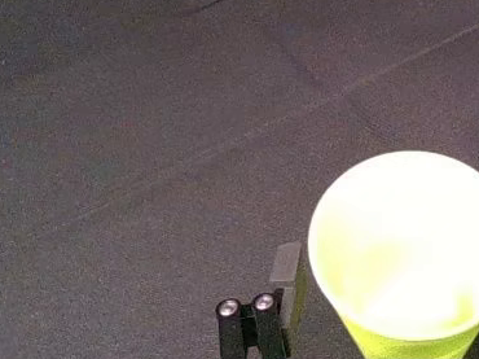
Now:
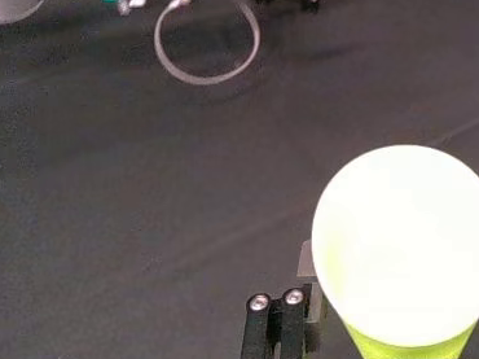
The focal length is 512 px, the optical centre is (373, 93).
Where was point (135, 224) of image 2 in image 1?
[94, 143]
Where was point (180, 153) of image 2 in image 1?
[150, 66]
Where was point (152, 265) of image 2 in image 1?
[110, 186]
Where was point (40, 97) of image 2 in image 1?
out of view
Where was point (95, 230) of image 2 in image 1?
[48, 151]
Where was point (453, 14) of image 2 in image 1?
out of view
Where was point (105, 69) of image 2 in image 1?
out of view
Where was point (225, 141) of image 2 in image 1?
[202, 51]
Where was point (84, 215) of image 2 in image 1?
[37, 136]
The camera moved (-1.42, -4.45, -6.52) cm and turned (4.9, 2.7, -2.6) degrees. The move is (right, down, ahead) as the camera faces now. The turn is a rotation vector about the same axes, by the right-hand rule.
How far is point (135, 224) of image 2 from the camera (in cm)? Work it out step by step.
Same point in image 1: (94, 143)
Lens distortion: small
Without the rotation = (94, 143) rotated by (-4.9, -2.7, 2.6) degrees = (55, 176)
Disparity in x = 55 - 135 = -80 px
Pixels from centre = 55 - 373 = -318 px
Depth = (focal length * move right - pixels from centre * move ahead) / disparity = (512 * (-1.42) - (-318) * (-6.52)) / (-80) = (-727.04 - 2073.36) / (-80) = -2800.4 / (-80) = 35.0 cm
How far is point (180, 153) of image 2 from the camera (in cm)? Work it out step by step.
Same point in image 1: (150, 66)
Lens distortion: small
Without the rotation = (150, 66) rotated by (-4.9, -2.7, 2.6) degrees = (122, 99)
Disparity in x = 122 - 180 = -58 px
Pixels from centre = 122 - 373 = -251 px
Depth = (focal length * move right - pixels from centre * move ahead) / disparity = (512 * (-1.42) - (-251) * (-6.52)) / (-58) = (-727.04 - 1636.52) / (-58) = -2363.56 / (-58) = 40.8 cm
